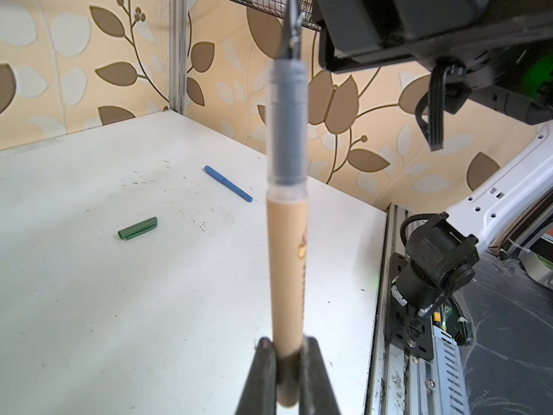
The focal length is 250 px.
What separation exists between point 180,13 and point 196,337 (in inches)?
30.32

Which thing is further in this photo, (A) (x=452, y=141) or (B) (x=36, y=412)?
(A) (x=452, y=141)

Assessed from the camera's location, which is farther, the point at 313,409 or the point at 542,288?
the point at 542,288

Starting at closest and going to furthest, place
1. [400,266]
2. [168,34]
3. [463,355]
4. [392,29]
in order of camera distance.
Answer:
[392,29] < [463,355] < [400,266] < [168,34]

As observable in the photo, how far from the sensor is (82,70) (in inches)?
22.57

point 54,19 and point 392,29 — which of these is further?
point 54,19

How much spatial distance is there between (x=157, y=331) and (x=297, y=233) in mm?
307

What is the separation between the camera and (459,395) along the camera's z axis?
0.322 meters

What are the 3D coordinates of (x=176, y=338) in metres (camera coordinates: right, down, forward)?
(-0.117, 0.145, 0.304)

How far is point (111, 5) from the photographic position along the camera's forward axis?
57.2 cm

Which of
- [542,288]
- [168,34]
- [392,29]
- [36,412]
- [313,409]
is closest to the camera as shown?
[313,409]

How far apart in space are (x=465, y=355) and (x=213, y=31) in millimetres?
874

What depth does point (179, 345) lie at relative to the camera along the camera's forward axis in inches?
11.78

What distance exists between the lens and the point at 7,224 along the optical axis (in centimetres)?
36.9

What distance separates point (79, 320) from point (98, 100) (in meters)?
0.528

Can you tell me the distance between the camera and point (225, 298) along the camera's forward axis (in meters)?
0.358

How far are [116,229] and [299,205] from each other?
0.425 meters

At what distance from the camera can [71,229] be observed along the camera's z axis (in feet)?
1.269

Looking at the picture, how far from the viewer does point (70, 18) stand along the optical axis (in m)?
0.518

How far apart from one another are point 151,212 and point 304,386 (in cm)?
44.0

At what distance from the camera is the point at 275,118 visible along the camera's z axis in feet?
0.197

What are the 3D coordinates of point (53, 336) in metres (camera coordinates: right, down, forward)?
(-0.235, 0.128, 0.280)

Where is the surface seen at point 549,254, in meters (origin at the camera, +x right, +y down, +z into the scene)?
(0.619, 0.100, 0.542)
